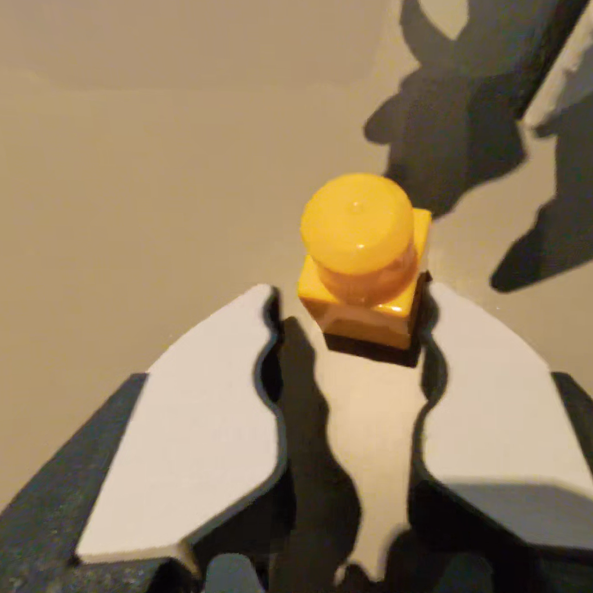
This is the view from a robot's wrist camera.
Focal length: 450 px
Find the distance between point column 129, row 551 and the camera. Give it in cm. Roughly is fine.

6 centimetres.

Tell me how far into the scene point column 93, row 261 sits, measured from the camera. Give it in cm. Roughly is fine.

About 19 centimetres.

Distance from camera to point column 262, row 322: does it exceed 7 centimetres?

yes

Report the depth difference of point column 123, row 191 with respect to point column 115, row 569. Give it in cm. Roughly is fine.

Something like 14 centimetres.

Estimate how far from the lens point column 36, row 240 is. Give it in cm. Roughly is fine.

About 20 centimetres from the camera.

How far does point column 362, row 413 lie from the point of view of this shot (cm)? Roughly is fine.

Roughly 14 centimetres from the viewpoint.

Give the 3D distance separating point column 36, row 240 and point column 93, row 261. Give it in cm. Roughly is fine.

Around 3 centimetres.

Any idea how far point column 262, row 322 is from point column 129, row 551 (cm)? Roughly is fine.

That's roughly 6 centimetres.

